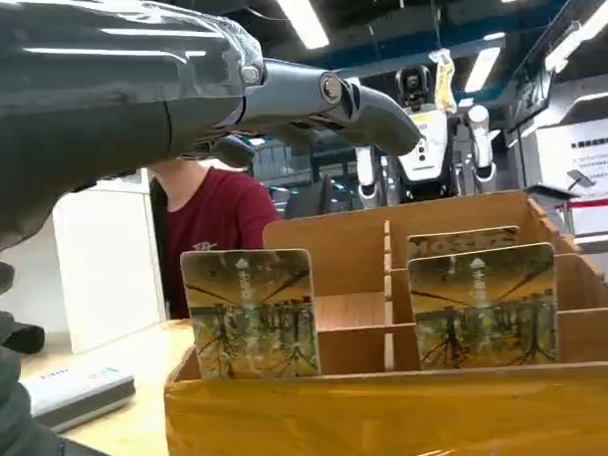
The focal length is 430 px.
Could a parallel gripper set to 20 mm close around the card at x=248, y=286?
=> No
